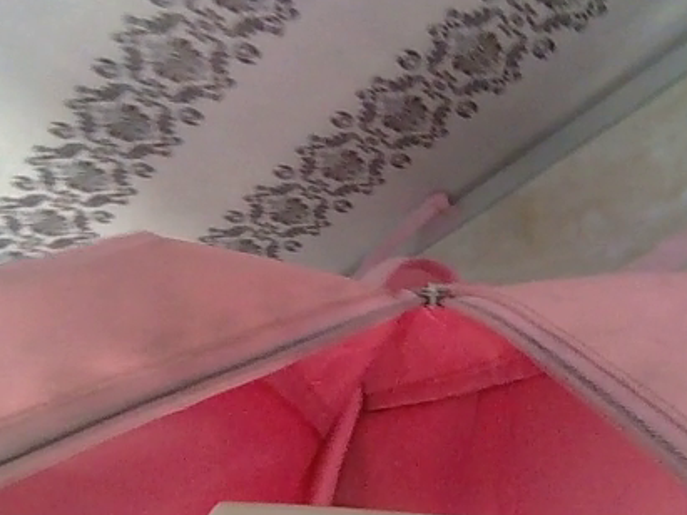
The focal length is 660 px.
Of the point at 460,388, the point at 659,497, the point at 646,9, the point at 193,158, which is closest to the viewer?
the point at 659,497

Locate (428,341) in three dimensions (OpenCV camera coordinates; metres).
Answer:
(0.044, 0.044, 0.338)

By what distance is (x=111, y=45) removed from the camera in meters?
0.389

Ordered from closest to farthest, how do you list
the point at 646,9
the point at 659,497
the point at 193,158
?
the point at 659,497 → the point at 646,9 → the point at 193,158

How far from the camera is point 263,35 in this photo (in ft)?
1.282

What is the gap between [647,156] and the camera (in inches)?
14.70

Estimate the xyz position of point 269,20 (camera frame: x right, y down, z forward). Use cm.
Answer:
(-4.1, -13.2, 38.4)

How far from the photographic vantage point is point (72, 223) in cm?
49.8

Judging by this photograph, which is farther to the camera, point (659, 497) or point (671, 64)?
point (671, 64)

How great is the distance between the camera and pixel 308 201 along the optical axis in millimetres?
498

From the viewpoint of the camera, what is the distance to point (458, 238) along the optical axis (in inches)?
18.16

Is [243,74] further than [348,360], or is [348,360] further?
[243,74]

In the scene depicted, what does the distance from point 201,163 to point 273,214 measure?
71mm

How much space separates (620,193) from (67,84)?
13.07 inches

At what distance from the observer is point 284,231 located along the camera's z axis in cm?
52.3

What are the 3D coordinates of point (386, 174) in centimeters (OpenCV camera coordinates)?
(3.2, -5.9, 48.1)

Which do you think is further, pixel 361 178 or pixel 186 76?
pixel 361 178

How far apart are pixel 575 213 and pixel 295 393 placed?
7.80 inches

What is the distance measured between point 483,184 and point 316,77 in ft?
0.472

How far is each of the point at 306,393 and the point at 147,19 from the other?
225 mm

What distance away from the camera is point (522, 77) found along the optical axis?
42.4 centimetres

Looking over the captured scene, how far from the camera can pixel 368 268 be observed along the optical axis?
54.4 centimetres

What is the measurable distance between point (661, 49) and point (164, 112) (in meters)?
0.308
